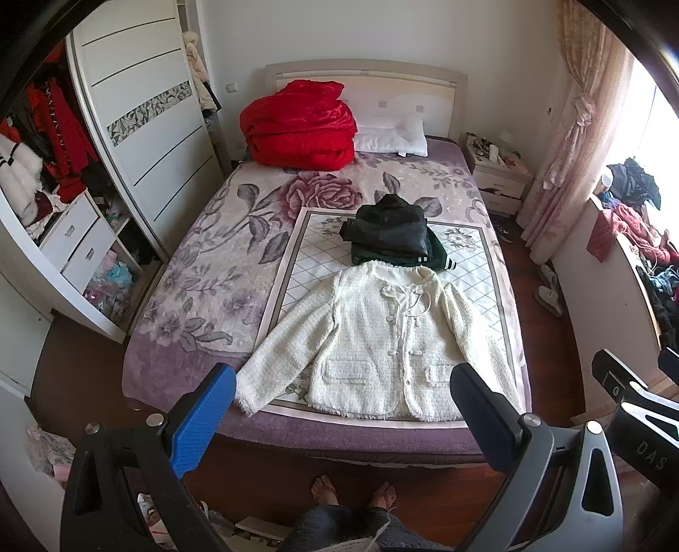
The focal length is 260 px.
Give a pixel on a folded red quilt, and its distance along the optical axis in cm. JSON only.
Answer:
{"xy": [297, 122], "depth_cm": 113.9}

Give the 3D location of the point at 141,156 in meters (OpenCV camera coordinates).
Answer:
(-1.197, -0.790, 1.063)

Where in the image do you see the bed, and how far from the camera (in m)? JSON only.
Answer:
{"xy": [190, 297], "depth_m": 0.867}

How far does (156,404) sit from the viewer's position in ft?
2.06

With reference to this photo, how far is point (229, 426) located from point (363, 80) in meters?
1.99

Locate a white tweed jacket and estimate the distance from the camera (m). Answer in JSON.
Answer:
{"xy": [382, 339], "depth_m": 0.755}

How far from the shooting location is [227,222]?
110.3cm

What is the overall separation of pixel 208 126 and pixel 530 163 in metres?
2.68

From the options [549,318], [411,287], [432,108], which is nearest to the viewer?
[411,287]

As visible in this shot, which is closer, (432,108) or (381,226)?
(381,226)

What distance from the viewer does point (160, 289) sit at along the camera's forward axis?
2.899 feet

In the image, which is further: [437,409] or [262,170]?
[262,170]

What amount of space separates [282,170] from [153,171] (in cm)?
86.5

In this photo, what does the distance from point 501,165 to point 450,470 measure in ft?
6.15

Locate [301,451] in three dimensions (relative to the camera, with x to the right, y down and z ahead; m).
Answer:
(-0.107, 0.442, 0.597)

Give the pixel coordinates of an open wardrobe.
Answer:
(64, 191)

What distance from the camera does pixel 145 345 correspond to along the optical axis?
736 mm

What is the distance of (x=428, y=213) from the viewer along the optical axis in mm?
1103

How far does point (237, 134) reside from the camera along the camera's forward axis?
1886mm

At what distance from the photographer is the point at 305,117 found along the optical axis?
1.14m

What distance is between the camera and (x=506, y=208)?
1.68 meters
